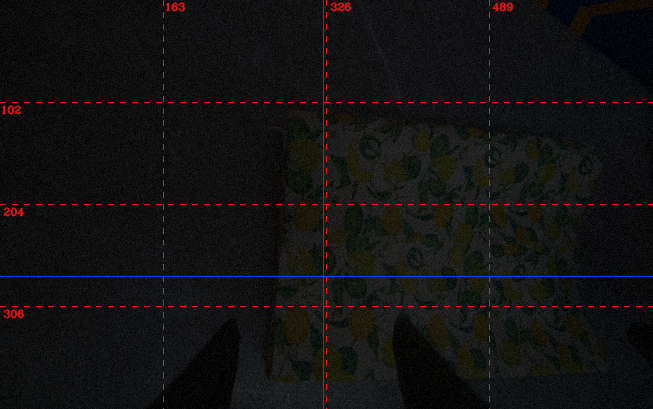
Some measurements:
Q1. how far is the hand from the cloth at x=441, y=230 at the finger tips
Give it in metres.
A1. 0.163 m

